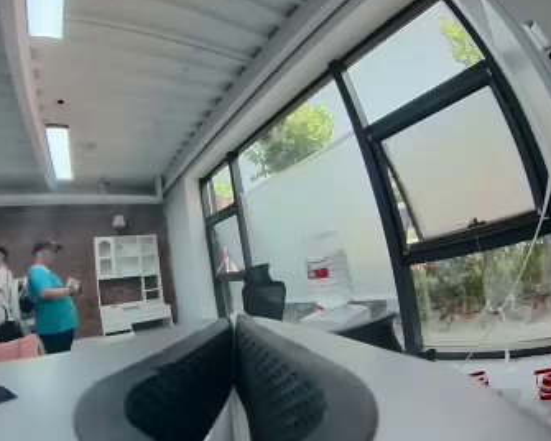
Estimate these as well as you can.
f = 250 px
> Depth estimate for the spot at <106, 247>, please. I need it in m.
3.712 m.
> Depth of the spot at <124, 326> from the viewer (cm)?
Somewhere near 337.8 cm.
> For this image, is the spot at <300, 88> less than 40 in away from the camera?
Nope
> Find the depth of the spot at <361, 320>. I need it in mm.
I'd say 1463 mm.
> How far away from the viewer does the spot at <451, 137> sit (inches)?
It's 58.4 in away.
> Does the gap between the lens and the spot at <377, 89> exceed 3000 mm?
Nope
